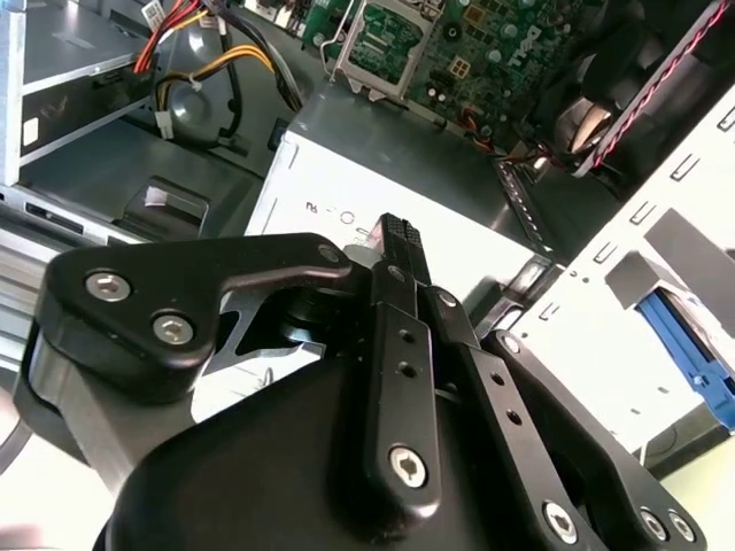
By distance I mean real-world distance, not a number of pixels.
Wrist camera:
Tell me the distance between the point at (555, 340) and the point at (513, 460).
41.5 centimeters
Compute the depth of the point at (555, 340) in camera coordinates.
45.1 centimeters
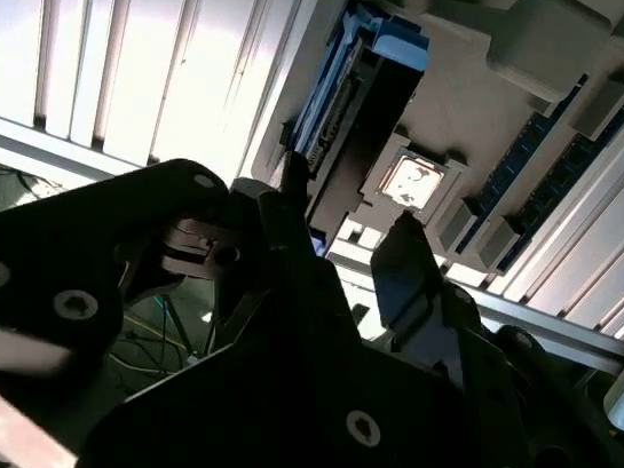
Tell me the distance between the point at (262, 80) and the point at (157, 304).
125.8 centimeters
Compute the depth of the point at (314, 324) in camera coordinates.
8.0 centimeters
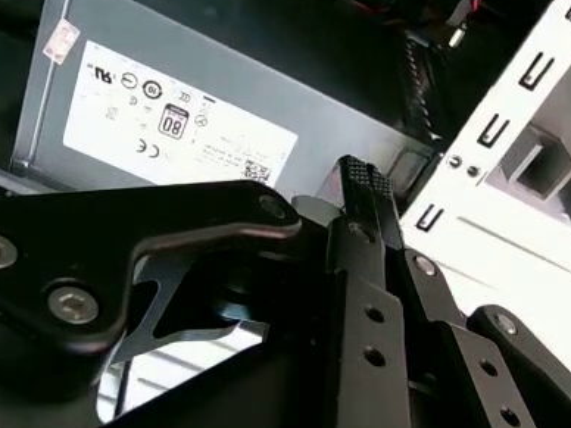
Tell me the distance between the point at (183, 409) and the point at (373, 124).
14.9 centimeters
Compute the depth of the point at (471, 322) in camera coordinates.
11.7 centimeters
